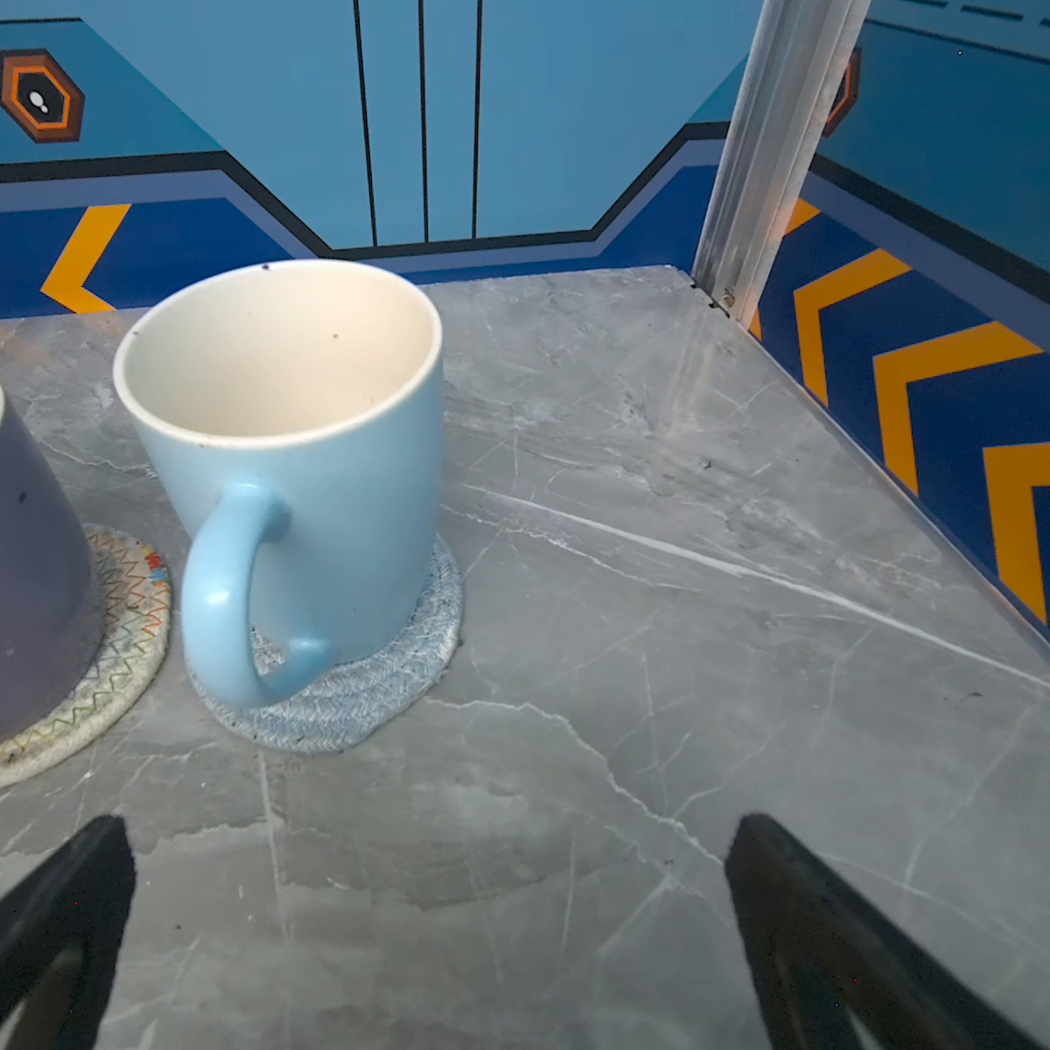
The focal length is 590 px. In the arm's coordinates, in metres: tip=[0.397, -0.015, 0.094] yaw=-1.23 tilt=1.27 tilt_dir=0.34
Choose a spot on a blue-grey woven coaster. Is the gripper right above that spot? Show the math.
Blue-grey woven coaster: pixel (374, 687)
Spot straight below the gripper: (436, 967)
Gap right in the picture ≈ -0.020 m
Gap up in the picture ≈ 0.073 m
Picture right, in the arm's axes = (cos(yaw), sin(yaw)) = (cos(-1.23), sin(-1.23)) = (0.334, -0.942)
Picture up, in the arm's axes = (-sin(yaw), cos(yaw)) = (0.942, 0.334)
Move = gap right × picture right + gap up × picture up = -0.020 × (0.334, -0.942) + 0.073 × (0.942, 0.334) = (0.062, 0.043) m
New position = tip + move = (0.397, -0.015) + (0.062, 0.043) = (0.459, 0.028) m
Length of the move = √(0.062² + 0.043²) = 0.075 m
Lined up (within 0.02 m)? 0.075 ≥ 0.02, so no
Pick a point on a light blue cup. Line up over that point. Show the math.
Light blue cup: pixel (280, 369)
Spot straight below the gripper: (436, 967)
Gap right in the picture ≈ -0.048 m
Gap up in the picture ≈ 0.136 m
Picture right, in the arm's axes = (cos(yaw), sin(yaw)) = (cos(-1.23), sin(-1.23)) = (0.334, -0.942)
Picture up, in the arm's axes = (-sin(yaw), cos(yaw)) = (0.942, 0.334)
Move = gap right × picture right + gap up × picture up = -0.048 × (0.334, -0.942) + 0.136 × (0.942, 0.334) = (0.112, 0.091) m
New position = tip + move = (0.397, -0.015) + (0.112, 0.091) = (0.509, 0.076) m
Length of the move = √(0.112² + 0.091²) = 0.144 m
Already lined up (within 0.02 m)? 0.144 ≥ 0.02, so no
